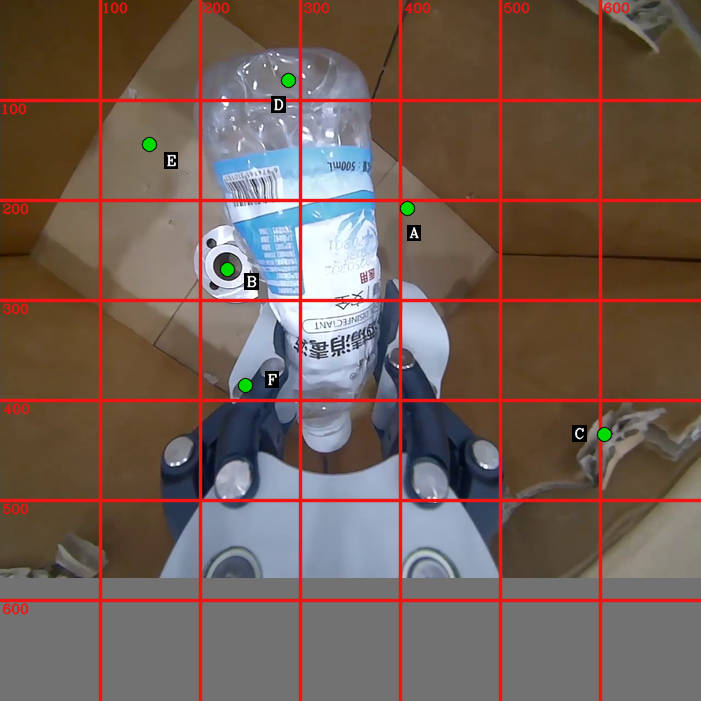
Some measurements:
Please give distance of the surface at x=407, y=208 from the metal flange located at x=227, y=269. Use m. The distance is about 0.142 meters.
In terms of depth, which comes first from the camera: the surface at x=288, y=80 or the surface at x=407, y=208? The nearer one is the surface at x=288, y=80.
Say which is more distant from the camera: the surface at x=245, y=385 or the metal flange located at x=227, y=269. The metal flange located at x=227, y=269 sits farther back.
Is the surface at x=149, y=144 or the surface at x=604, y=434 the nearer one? The surface at x=604, y=434 is in front.
